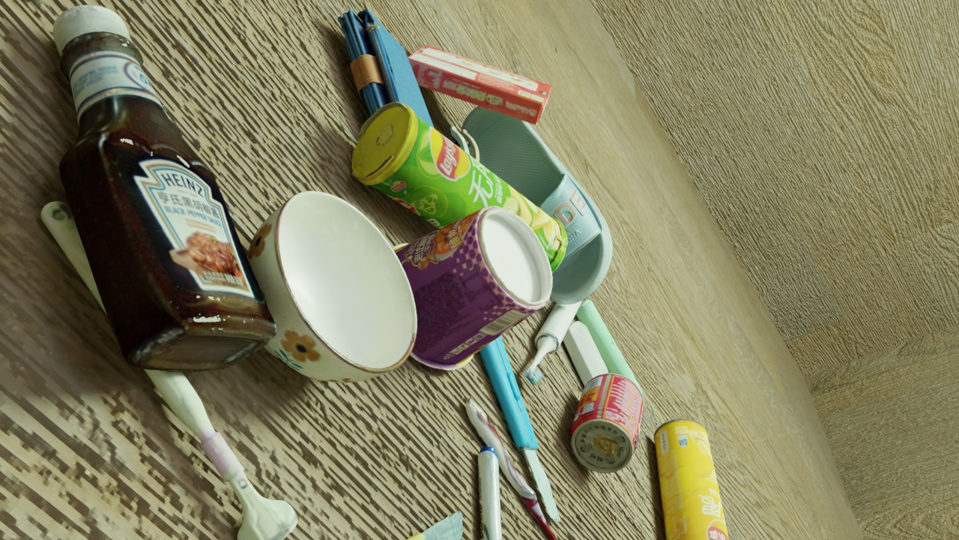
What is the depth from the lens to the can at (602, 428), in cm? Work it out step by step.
Edges: (607, 373), (607, 472)
True span parallel to the image plane ≈ 10.1 cm
Apparent span = 472 − 373 = 99 px
Focal length ≈ 690 px
Distance from the camera = focal length × true span / apparent span = 690 × 10.1 / 99 = 70.4 cm
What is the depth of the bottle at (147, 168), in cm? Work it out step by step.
Edges: (64, 11), (211, 369)
True span parallel to the image plane ≈ 18.9 cm
Apparent span = √((211 − 64)² + (369 − 11)²) = 387 px
Distance from the camera = focal length × true span / apparent span = 690 × 18.9 / 387 = 33.7 cm
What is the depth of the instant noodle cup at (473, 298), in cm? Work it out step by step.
Edges: (412, 347), (552, 282)
True span parallel to the image plane ≈ 11.7 cm
Apparent span = √((552 − 412)² + (347 − 282)²) = 154 px
Distance from the camera = focal length × true span / apparent span = 690 × 11.7 / 154 = 52.4 cm
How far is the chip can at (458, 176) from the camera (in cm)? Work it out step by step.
Edges: (365, 123), (557, 268)
True span parallel to the image plane ≈ 21.4 cm
Apparent span = √((557 − 365)² + (268 − 123)²) = 241 px
Distance from the camera = focal length × true span / apparent span = 690 × 21.4 / 241 = 61.3 cm
